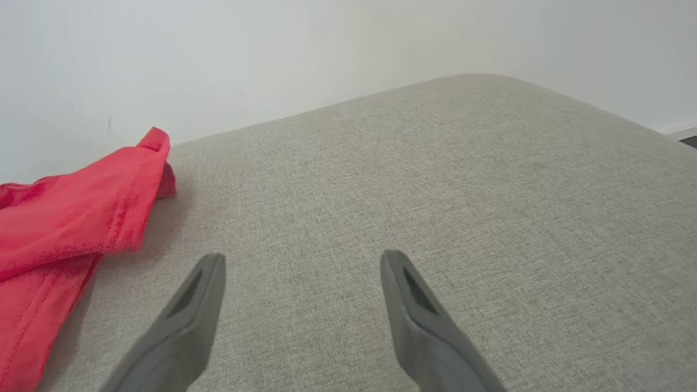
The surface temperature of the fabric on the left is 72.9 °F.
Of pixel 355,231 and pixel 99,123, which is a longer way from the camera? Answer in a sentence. Between pixel 99,123 and pixel 355,231, the one that lies farther from the camera is pixel 99,123.
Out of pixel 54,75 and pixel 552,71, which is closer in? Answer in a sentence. Between pixel 552,71 and pixel 54,75, the nearer to the camera turns out to be pixel 54,75.
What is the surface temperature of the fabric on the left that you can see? 72.9 °F
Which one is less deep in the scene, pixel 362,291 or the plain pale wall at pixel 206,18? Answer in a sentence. Of the plain pale wall at pixel 206,18 and pixel 362,291, the one nearer the lens is pixel 362,291.
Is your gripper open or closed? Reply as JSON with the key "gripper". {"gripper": "open"}
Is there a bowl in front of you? No, there is no bowl in view.
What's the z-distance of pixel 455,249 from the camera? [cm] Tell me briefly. The range from the camera to pixel 455,249 is 20.5cm.
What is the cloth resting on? The red cloth is resting on the grey fabric-covered surface.
